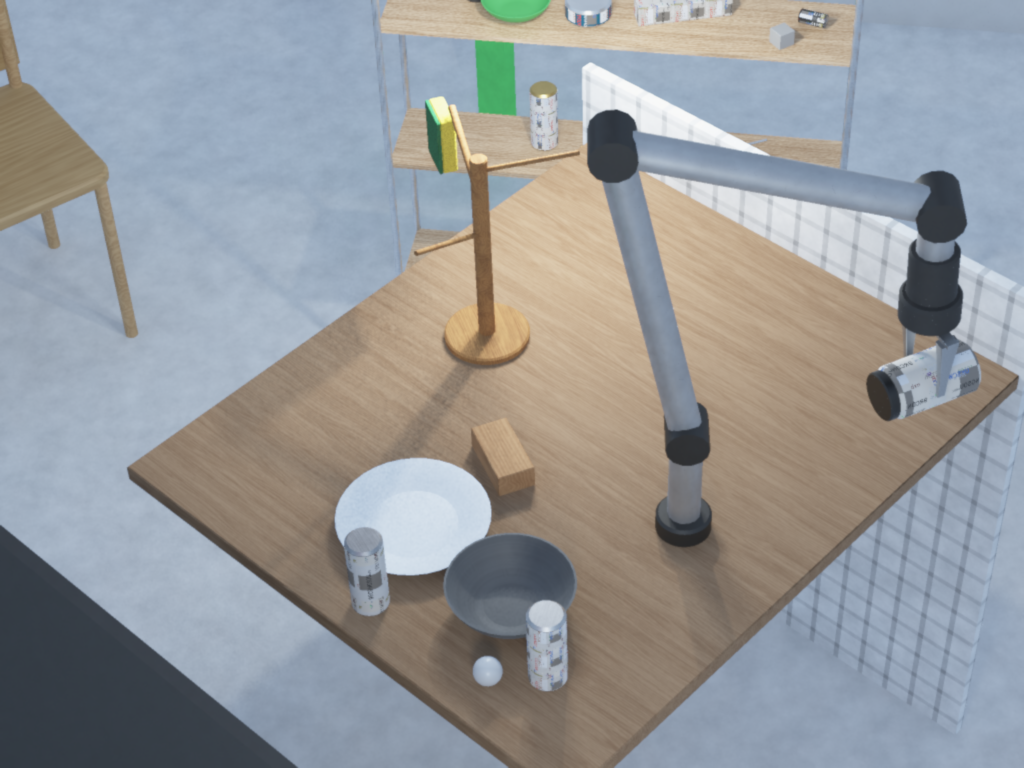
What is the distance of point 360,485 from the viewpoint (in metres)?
3.085

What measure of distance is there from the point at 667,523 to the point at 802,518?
20.3cm

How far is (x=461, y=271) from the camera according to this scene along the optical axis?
11.293 ft

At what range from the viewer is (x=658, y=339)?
2742 millimetres

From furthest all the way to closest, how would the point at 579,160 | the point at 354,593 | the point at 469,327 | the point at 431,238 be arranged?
1. the point at 431,238
2. the point at 579,160
3. the point at 469,327
4. the point at 354,593

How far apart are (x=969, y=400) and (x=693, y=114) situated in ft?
7.017

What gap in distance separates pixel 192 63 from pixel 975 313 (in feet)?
9.082

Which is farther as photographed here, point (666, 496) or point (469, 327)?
point (469, 327)

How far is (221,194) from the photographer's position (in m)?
5.041

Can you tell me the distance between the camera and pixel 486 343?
3.299 meters

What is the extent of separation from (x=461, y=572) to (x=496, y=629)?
0.098 meters

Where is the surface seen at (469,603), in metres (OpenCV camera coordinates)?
(-0.059, 0.304, 2.931)

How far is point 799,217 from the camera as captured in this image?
3.392 meters

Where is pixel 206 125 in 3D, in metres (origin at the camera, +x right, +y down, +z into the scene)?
(-0.756, -0.640, 5.235)

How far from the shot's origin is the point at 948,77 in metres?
5.284

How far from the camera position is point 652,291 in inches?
105.67

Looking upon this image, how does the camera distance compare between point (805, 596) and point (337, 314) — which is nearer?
point (805, 596)
